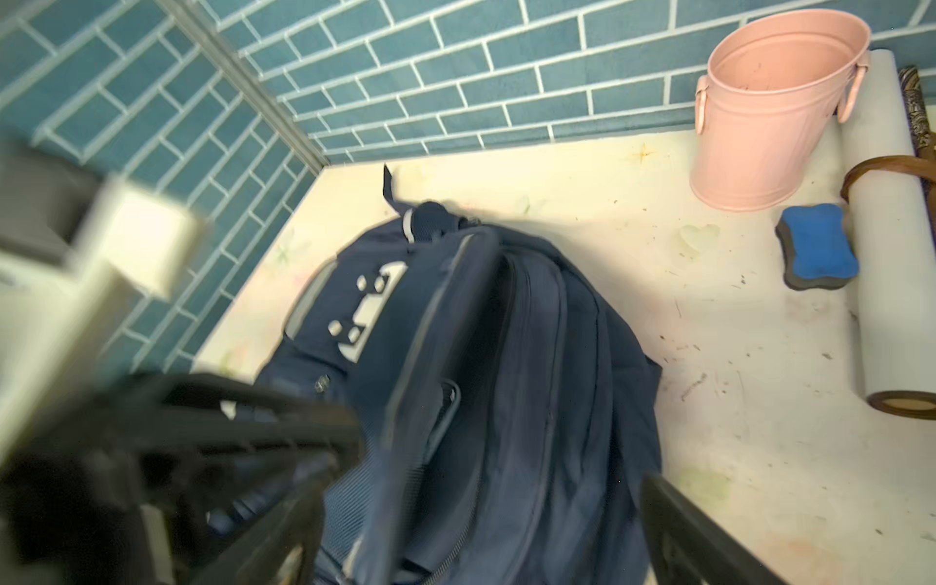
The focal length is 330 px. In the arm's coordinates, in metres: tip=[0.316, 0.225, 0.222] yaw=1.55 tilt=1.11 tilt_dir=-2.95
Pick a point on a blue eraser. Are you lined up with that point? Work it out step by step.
Blue eraser: at (820, 259)
Where the gripper would land if lowered vertically: (559, 521)
Error right in the image ≈ 0.222 m
Error up in the image ≈ 0.163 m
Image right, in the arm's axes = (cos(yaw), sin(yaw)) = (cos(1.55), sin(1.55)) = (0.021, 1.000)
Image up, in the arm's axes = (-sin(yaw), cos(yaw)) = (-1.000, 0.021)
Move = error right × image right + error up × image up = 0.222 × (0.021, 1.000) + 0.163 × (-1.000, 0.021) = (-0.158, 0.225) m
Target = tip + move = (0.316, 0.225) + (-0.158, 0.225) = (0.158, 0.450) m
Distance to move = √((-0.158)² + 0.225²) = 0.275 m
Lined up (within 0.02 m)? 0.275 ≥ 0.02, so no
